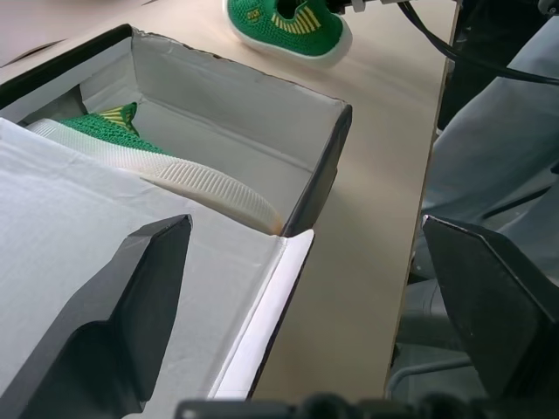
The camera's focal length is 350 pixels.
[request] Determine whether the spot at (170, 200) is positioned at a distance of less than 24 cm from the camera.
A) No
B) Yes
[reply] B
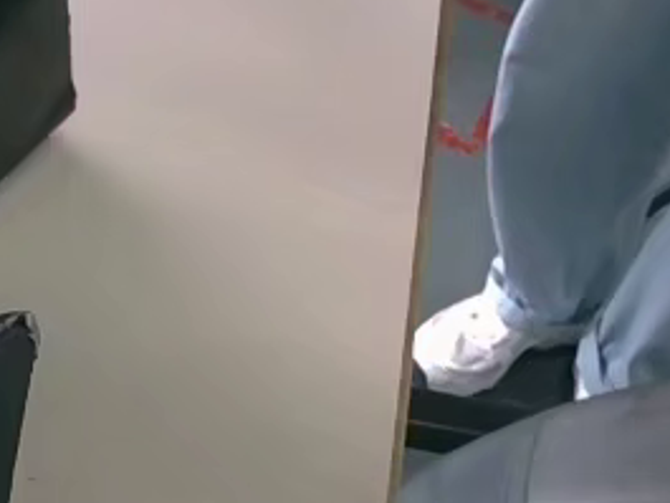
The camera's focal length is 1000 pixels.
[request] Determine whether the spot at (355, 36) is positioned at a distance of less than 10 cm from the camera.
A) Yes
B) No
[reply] B
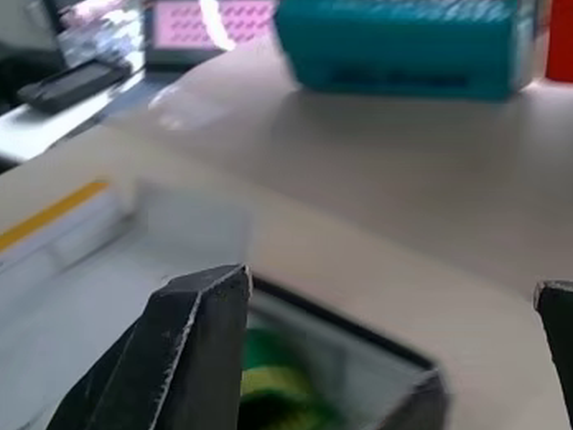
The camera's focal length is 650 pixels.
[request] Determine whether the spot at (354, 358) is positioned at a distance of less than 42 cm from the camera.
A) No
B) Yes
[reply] B
